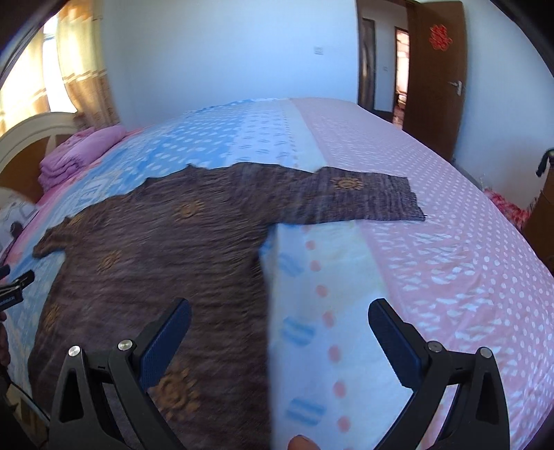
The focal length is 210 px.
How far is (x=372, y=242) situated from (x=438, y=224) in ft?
0.425

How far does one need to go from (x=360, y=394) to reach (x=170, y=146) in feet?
2.381

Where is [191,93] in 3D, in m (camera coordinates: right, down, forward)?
(-0.915, -1.515, 1.692)

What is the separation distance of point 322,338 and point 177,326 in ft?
0.388

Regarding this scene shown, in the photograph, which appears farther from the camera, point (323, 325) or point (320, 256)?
point (320, 256)

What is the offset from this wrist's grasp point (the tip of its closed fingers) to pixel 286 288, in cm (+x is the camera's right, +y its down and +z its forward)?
(0.6, 1.0, 6.7)

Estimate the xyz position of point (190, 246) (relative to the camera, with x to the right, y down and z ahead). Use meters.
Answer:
(-0.106, 0.009, 0.238)

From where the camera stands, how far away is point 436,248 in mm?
219

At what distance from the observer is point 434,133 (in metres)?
1.666

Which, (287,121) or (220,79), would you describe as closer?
(287,121)

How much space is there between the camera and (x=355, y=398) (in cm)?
12.0

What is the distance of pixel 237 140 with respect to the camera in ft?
1.661

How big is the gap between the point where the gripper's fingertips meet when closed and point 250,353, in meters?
0.066

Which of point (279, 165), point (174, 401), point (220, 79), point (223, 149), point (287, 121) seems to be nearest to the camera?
point (174, 401)

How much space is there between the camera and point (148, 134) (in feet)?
2.524

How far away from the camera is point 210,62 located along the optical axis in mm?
1488

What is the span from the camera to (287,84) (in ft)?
5.734

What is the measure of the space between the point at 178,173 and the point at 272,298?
1.054 ft

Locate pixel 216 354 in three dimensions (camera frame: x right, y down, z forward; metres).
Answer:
(-0.052, 0.096, 0.152)

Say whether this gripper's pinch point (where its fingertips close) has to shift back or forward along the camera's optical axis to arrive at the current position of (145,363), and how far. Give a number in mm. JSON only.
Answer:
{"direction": "back", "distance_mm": 73}

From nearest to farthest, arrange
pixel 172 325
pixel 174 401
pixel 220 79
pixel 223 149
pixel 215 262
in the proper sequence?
pixel 172 325 < pixel 174 401 < pixel 215 262 < pixel 223 149 < pixel 220 79

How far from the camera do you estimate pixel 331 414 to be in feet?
0.374

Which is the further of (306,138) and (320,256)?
(306,138)

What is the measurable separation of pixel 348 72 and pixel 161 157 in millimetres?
2185

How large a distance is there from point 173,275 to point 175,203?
0.141 meters

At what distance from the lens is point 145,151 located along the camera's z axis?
0.576 meters

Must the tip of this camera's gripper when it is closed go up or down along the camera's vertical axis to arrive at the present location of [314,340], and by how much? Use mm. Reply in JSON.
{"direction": "down", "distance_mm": 47}
